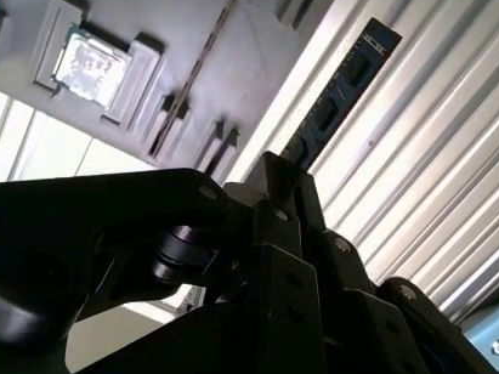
Measured along its longest side, the ram is about 48mm.
